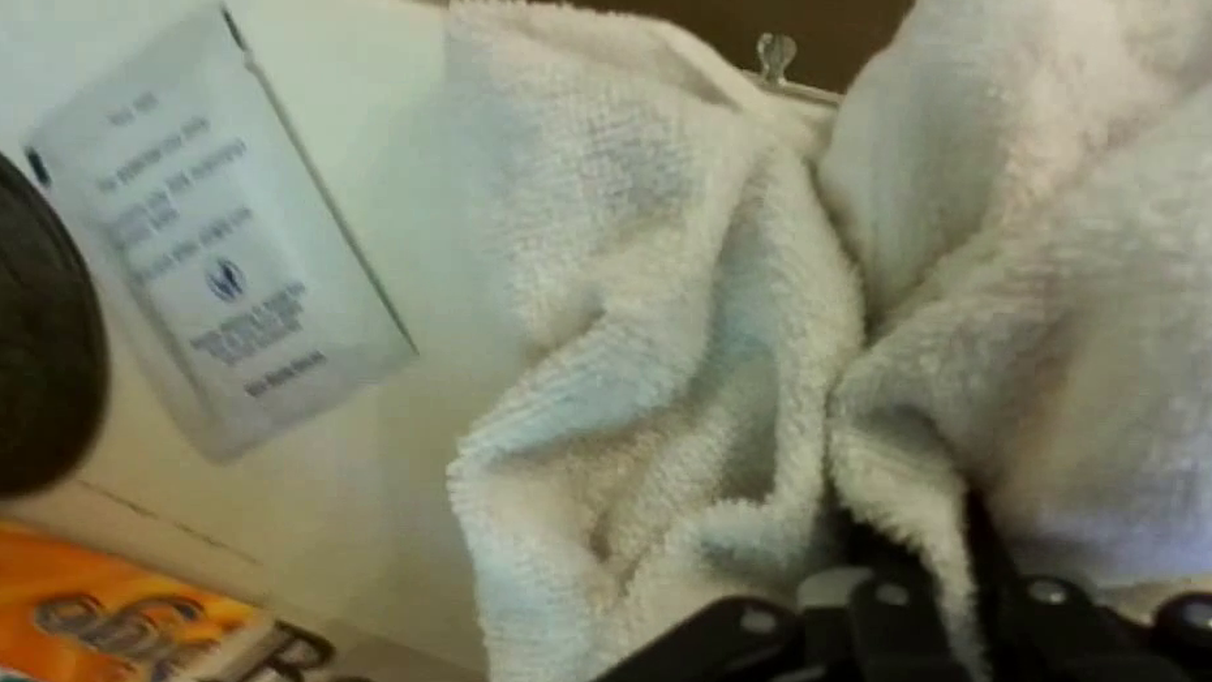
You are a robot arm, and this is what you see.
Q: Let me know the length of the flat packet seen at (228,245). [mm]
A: 80 mm
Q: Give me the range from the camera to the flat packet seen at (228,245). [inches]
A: 8.0 in
